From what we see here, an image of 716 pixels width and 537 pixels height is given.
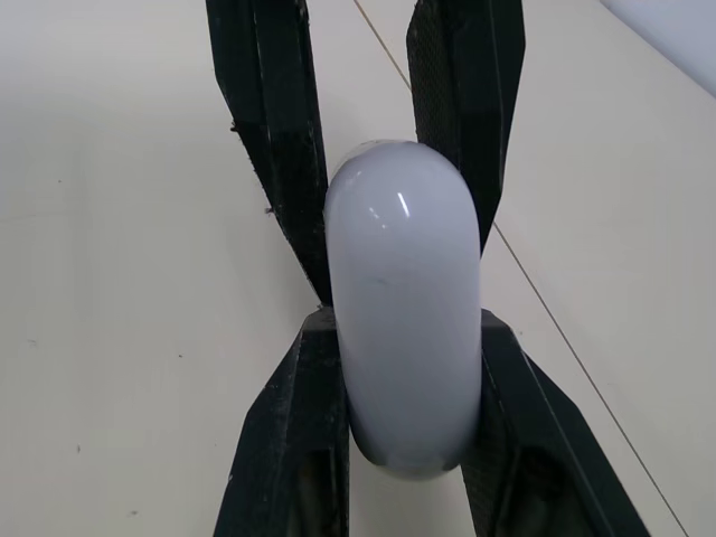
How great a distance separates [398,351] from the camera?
2.39 inches

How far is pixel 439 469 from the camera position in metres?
0.065

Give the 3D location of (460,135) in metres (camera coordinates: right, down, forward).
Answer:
(0.017, -0.023, 0.073)

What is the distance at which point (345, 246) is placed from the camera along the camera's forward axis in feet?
0.203

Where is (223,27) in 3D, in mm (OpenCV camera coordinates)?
(-21, -38, 67)

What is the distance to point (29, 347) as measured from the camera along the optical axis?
16.8 cm

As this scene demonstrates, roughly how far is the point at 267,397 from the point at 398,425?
0.76 inches

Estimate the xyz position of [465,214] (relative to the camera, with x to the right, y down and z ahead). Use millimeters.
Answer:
(15, -8, 63)

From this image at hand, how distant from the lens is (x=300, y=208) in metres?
0.074

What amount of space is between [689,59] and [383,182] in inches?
25.33

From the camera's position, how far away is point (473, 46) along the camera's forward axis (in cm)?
7.0

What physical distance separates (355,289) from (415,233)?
12mm

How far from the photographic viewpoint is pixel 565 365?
0.231m

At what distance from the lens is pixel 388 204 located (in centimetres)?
6.0

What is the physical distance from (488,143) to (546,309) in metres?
0.200

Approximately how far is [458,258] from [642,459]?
21.4 cm

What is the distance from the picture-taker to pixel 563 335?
9.51 inches
